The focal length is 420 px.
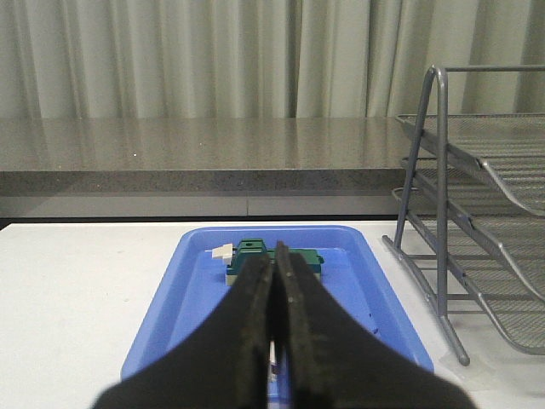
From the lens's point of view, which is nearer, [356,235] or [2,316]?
[2,316]

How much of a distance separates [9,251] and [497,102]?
1.378m

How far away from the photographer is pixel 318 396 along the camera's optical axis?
6.1 centimetres

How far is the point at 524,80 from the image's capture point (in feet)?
4.371

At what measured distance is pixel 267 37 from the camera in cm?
129.6

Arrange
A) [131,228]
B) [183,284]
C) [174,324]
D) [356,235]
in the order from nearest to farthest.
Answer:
1. [174,324]
2. [183,284]
3. [356,235]
4. [131,228]

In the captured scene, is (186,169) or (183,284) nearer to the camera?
(183,284)

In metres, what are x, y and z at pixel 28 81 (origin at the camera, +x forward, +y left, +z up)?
(1.280, 0.743, 0.316)

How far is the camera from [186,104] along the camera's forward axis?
4.358 ft

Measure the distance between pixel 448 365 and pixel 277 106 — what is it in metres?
1.057

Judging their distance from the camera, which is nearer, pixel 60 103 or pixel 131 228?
pixel 131 228

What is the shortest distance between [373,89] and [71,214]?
977 mm

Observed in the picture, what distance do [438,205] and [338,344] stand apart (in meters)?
0.393

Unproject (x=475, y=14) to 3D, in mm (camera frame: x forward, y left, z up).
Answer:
(1256, -604, 511)

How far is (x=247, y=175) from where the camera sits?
2.353 ft

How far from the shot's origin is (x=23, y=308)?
49.2 cm

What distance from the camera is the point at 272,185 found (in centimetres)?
72.4

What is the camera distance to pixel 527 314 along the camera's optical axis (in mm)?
440

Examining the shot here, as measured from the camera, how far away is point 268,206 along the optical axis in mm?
742

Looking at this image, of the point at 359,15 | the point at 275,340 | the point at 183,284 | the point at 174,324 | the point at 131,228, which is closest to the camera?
the point at 275,340

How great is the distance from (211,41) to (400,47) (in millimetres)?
587

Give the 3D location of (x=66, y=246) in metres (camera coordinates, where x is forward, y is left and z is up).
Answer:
(0.649, 0.318, -0.094)

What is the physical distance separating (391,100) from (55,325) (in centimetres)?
116.9
